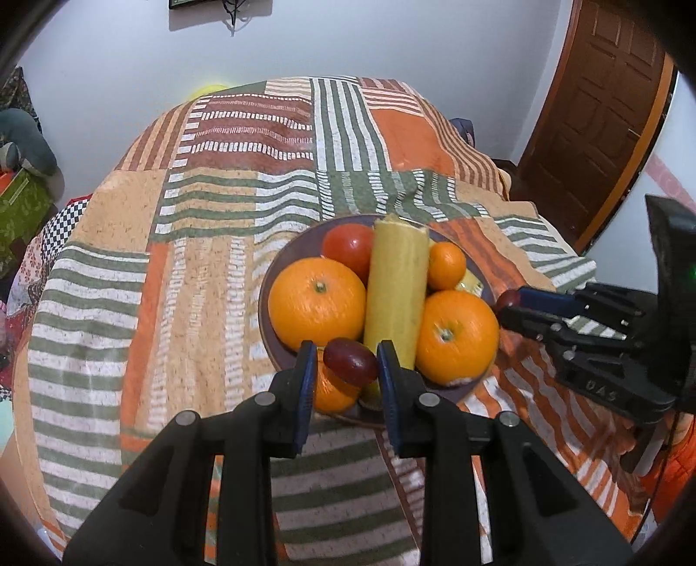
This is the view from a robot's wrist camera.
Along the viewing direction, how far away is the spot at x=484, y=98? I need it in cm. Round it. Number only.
123

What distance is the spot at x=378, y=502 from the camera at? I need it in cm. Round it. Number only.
12

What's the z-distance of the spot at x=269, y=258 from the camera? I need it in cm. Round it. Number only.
22

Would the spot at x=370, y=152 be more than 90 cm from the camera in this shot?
no

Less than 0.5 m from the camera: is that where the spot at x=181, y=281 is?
yes

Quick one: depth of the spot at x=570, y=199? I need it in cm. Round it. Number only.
133

